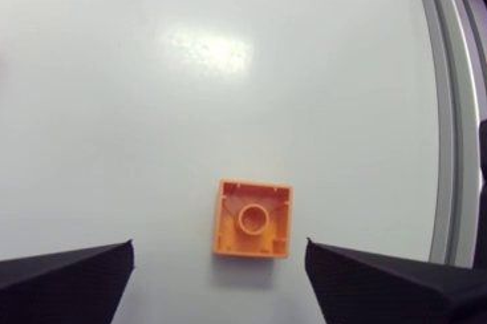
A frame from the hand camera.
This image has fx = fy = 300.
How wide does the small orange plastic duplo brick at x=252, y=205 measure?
33 mm.
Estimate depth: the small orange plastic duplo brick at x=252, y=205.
127 mm.
